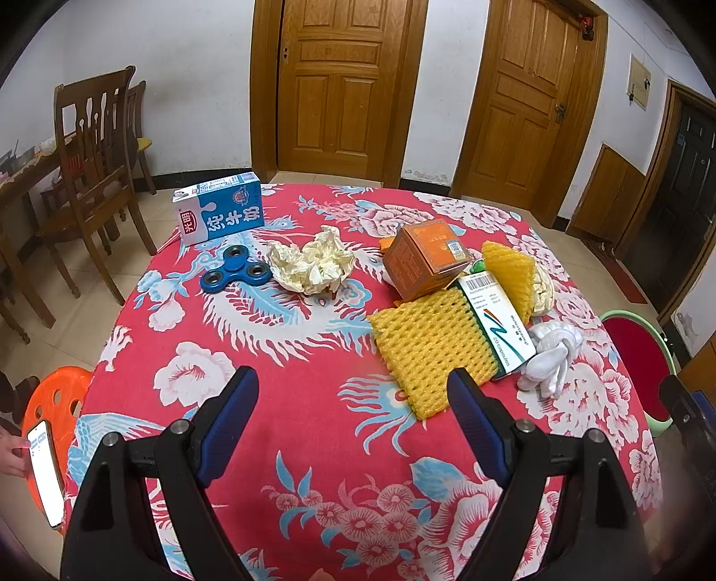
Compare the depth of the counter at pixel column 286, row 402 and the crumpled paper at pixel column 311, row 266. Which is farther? crumpled paper
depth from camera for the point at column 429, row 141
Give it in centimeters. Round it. 147
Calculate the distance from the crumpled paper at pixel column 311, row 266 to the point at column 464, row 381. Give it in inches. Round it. 6
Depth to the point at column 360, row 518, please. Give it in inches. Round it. 5
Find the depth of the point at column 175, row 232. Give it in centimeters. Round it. 31
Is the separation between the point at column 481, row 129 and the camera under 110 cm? no
